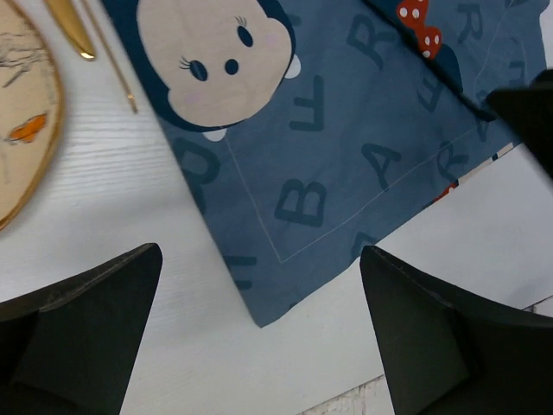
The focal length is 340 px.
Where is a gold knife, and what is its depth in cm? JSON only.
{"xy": [79, 38], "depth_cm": 24.6}
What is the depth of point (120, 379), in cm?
11.1
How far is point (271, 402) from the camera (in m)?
0.344
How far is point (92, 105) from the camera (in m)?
0.256
